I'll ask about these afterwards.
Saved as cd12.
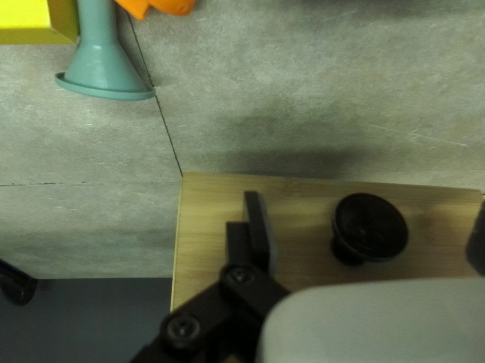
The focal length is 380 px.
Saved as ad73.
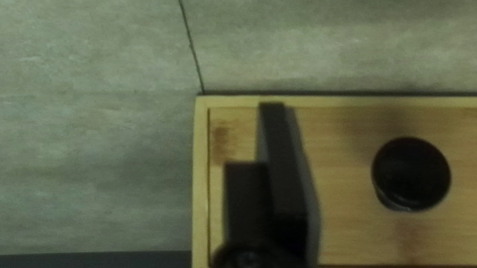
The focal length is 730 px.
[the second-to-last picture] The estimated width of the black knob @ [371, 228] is 0.03 m.
